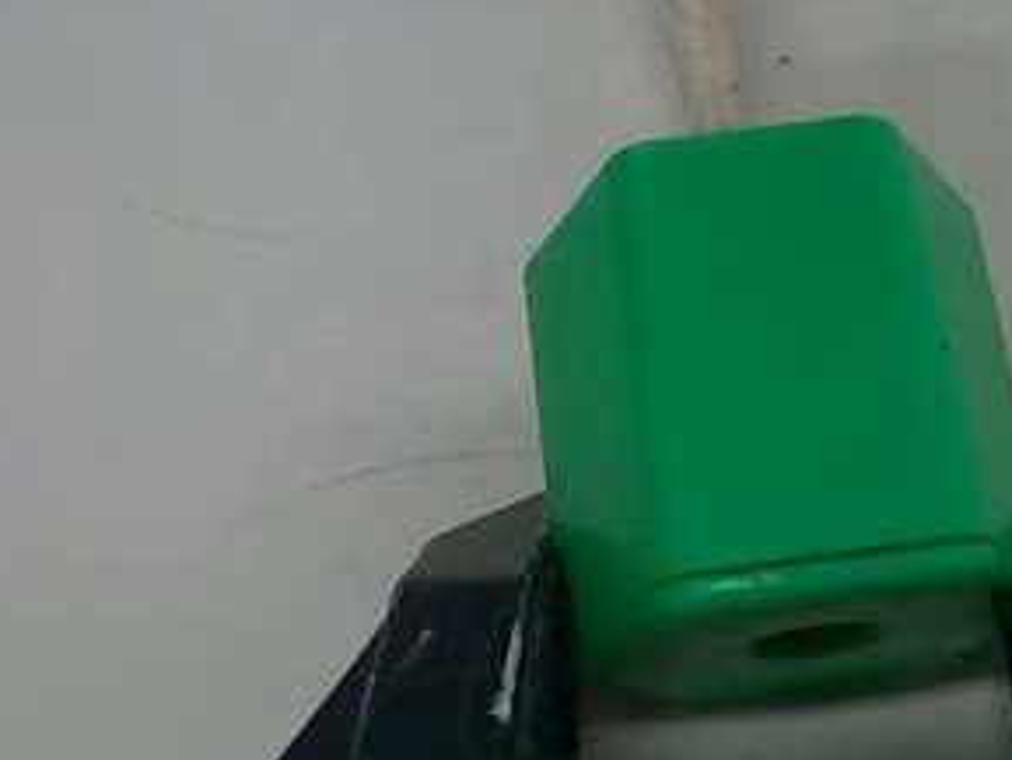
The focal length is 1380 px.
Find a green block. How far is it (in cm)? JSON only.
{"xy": [789, 471], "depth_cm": 7.6}
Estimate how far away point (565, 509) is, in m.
0.088
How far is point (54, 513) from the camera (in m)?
0.105
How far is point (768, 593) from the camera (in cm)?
7.4
